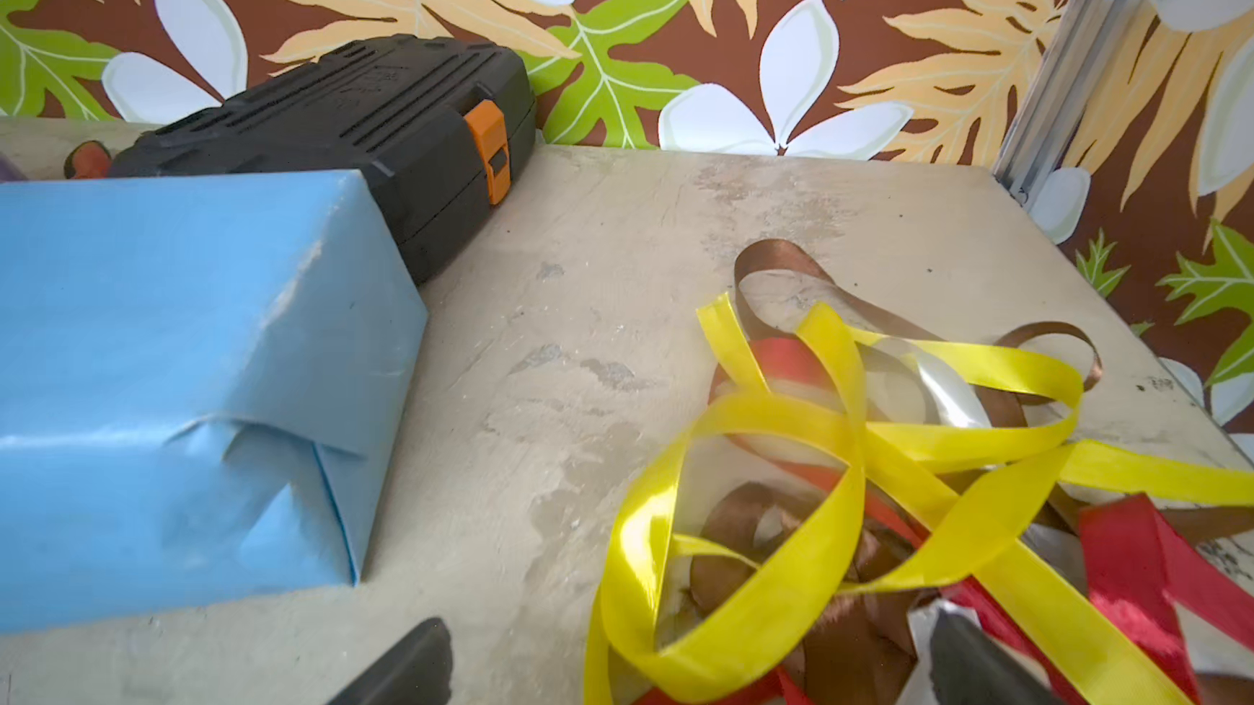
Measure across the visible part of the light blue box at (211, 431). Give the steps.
True size ≈ 14.5 cm
Edges: (202, 176), (217, 601)
Apparent size = √((217 - 202)² + (601 - 176)²) = 425 px
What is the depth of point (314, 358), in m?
0.15
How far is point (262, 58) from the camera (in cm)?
42.3
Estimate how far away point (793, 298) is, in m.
0.28
